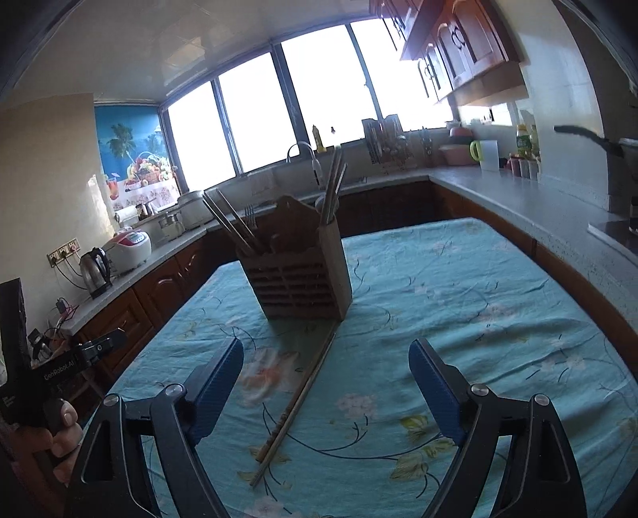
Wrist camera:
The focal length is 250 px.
How far back from the lens is the surface at [178, 171]? Answer: 204 centimeters
Now find how far the surface at [272, 352] is from the surface at [166, 289]. Answer: 111 centimeters
Depth reading at the surface at [440, 143]? Answer: 138 centimeters
Is the surface at [215, 169] nearer than 90 centimeters to the camera or not? Answer: nope
Please tell me the depth of the surface at [272, 352] as seen from the camera. Answer: 33 centimeters
From this vantage point, how far off is the surface at [220, 144]? Answer: 192 centimeters
Give me the depth of the surface at [493, 347]. Answer: 22 centimeters
Please tell me the depth of the surface at [166, 289] as seen from the camera. Answer: 112 centimeters
